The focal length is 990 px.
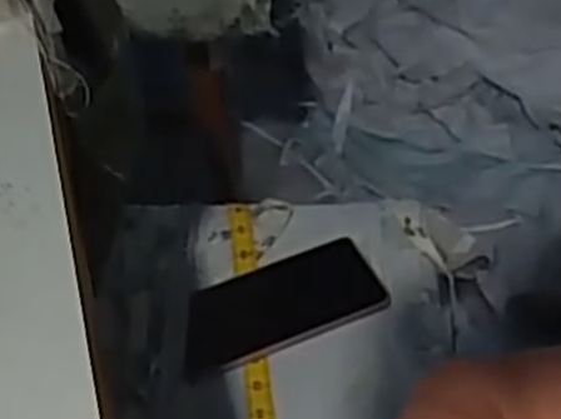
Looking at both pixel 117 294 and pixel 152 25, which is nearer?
pixel 117 294

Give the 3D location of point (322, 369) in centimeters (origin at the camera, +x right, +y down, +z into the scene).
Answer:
(3.0, 11.6, 72.0)

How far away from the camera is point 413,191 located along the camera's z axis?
4.989 ft

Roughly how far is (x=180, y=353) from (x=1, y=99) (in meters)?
0.32

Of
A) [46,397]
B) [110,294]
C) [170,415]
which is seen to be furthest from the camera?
[110,294]

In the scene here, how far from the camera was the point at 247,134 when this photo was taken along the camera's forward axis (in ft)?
5.35

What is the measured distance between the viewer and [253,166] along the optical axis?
5.125ft

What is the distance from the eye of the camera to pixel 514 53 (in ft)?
5.27

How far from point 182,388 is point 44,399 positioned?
1.271ft

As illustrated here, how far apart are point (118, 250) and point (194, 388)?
0.17 m

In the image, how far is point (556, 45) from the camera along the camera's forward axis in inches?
62.74

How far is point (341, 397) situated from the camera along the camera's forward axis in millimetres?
702

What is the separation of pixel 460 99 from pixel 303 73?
0.30 meters

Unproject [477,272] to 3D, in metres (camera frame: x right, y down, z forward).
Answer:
(0.267, 0.085, 1.343)

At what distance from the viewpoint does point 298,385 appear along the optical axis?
2.329 ft

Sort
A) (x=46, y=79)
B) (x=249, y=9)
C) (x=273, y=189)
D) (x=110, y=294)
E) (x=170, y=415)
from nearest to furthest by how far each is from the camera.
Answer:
(x=46, y=79) < (x=170, y=415) < (x=110, y=294) < (x=249, y=9) < (x=273, y=189)

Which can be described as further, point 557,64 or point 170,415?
point 557,64

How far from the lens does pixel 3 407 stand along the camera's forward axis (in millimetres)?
323

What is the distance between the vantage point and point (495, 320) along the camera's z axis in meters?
1.30

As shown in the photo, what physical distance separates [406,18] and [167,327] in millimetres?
1071

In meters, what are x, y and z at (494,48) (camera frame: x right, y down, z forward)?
(0.346, -0.262, 1.612)

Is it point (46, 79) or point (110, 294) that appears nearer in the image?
point (46, 79)

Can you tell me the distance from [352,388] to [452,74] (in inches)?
38.87
